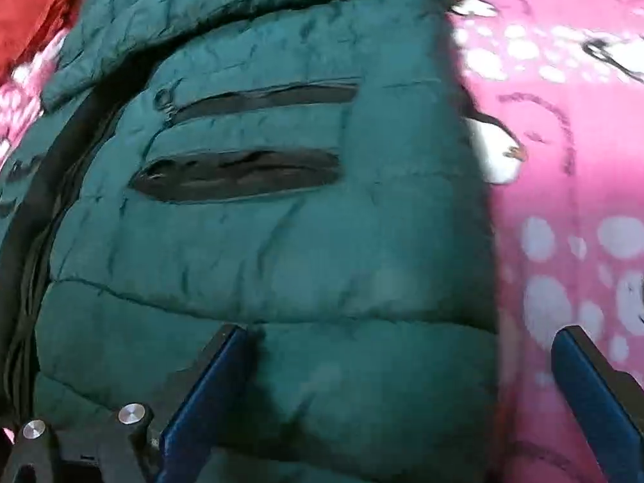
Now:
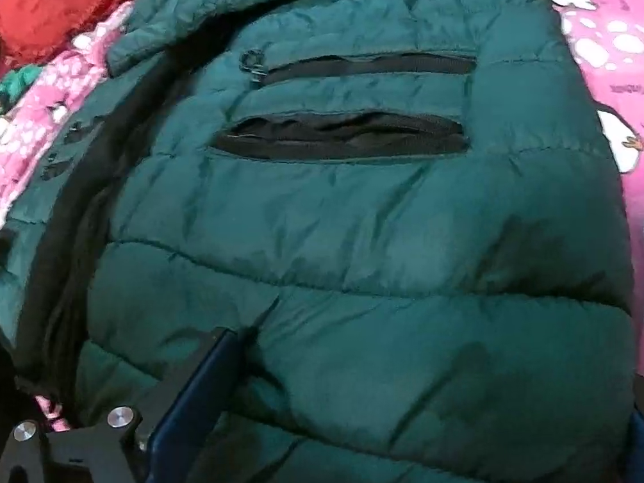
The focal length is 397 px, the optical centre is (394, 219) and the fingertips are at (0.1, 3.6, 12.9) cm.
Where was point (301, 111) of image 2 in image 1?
[203, 150]
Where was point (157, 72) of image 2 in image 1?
[83, 113]
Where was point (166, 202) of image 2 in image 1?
[95, 242]
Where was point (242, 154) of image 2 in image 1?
[153, 195]
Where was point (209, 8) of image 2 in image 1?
[129, 44]
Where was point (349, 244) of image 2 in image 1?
[239, 278]
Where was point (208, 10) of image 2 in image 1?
[129, 46]
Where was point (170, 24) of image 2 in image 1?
[95, 61]
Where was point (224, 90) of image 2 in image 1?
[140, 131]
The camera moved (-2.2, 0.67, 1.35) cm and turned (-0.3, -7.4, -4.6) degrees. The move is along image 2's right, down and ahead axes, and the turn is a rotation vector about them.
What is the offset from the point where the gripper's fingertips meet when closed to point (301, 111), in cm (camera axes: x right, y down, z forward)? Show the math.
Same point in image 1: (203, 150)
Lens distortion: too large to triangulate
Estimated depth ≈ 14.7 cm
Right of the camera ≈ -3.6 cm
Down from the camera ≈ -4.2 cm
From the fingertips = (right, down, depth) − fingertips = (-3.6, -4.2, 14.7) − (0.1, 3.6, 12.9) = (-3.7, -7.8, 1.8) cm
Would the fingertips close on that exact spot? no
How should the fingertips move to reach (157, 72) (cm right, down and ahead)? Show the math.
Same point in image 1: (83, 113)
Lens distortion: too large to triangulate
Estimated depth ≈ 21.2 cm
Right of the camera ≈ -15.4 cm
Down from the camera ≈ -9.6 cm
From the fingertips = (right, down, depth) − fingertips = (-15.4, -9.6, 21.2) − (0.1, 3.6, 12.9) = (-15.5, -13.2, 8.3) cm
Would the fingertips close on that exact spot? no
